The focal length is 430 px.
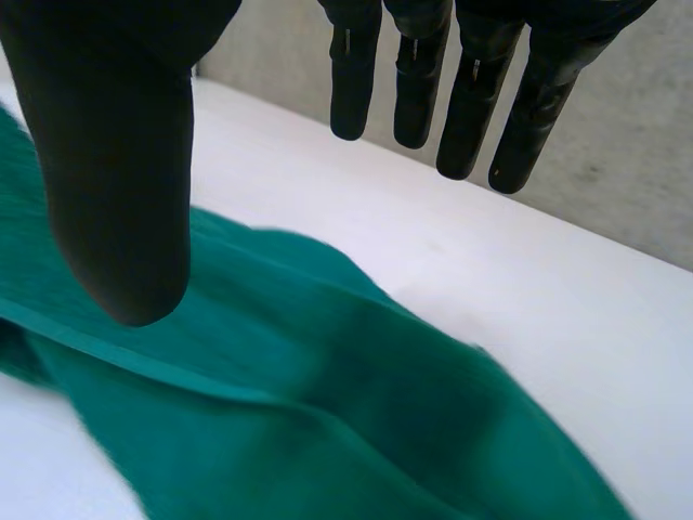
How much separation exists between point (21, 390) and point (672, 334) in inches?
20.67

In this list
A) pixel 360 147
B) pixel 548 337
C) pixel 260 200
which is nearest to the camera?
pixel 548 337

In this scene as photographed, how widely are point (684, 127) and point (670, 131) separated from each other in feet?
0.043

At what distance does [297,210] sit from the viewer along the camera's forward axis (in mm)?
489

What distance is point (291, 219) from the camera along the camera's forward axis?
1.546 ft

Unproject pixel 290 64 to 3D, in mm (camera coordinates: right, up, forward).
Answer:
(-95, 351, 776)

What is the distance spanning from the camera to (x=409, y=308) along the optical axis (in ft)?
1.225

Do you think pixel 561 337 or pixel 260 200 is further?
pixel 260 200

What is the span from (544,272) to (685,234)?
222mm

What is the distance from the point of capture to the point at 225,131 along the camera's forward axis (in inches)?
25.82

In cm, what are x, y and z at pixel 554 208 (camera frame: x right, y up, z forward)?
(30.0, 6.8, 60.1)

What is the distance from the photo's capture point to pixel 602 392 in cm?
32.1

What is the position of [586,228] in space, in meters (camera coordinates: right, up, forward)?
(0.337, 0.039, 0.585)

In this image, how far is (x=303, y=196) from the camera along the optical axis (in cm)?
51.9

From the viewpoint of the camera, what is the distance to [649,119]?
19.99 inches

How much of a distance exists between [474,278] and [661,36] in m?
0.357

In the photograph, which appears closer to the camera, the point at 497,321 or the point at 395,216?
the point at 497,321

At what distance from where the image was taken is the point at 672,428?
0.303 m

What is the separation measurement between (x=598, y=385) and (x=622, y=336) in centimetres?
8.4

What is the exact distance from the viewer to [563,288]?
1.442 ft

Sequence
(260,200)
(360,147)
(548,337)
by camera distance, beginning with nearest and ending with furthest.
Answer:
(548,337), (260,200), (360,147)

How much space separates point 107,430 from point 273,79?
718 millimetres
